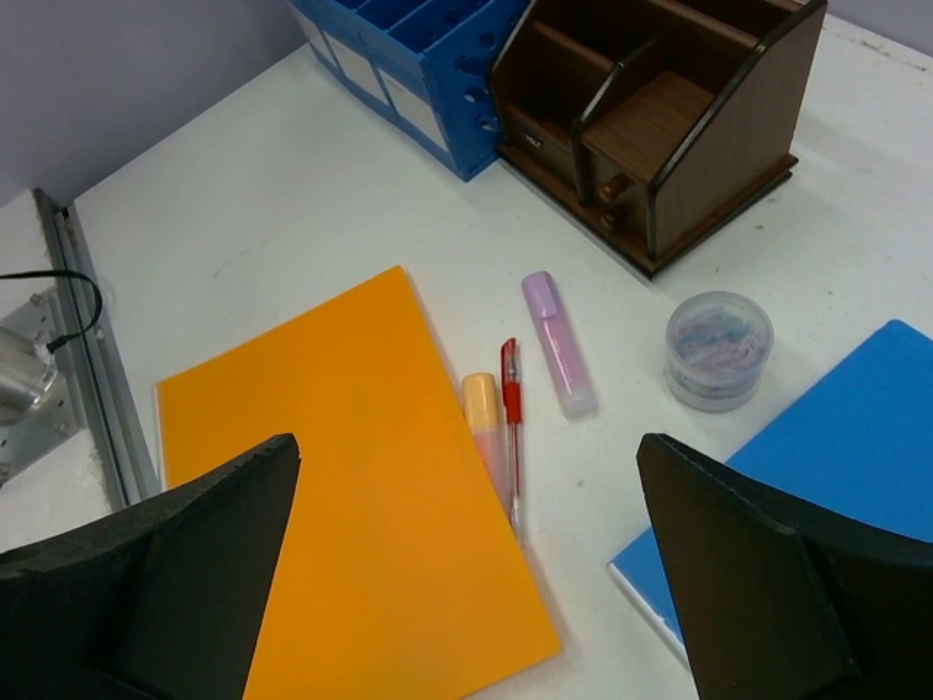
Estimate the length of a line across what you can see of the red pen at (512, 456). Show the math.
Actual size ≈ 13.7 cm
Endpoints: (510, 339), (514, 534)
Apparent size = √((514 − 510)² + (534 − 339)²) = 195 px
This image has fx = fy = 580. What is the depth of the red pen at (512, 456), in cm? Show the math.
Distance = focal length × actual size / apparent size = 580 × 13.7 / 195 = 40.7 cm
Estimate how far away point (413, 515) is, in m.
0.375
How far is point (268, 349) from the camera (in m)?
0.479
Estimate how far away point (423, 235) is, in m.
0.501
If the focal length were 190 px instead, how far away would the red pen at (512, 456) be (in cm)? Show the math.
Distance = focal length × actual size / apparent size = 190 × 13.7 / 195 = 13.3 cm
